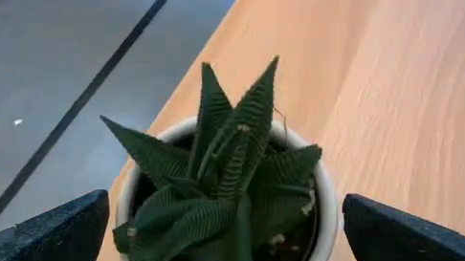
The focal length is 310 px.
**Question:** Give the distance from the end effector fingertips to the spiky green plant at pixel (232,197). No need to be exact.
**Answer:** Estimated at 2 cm.

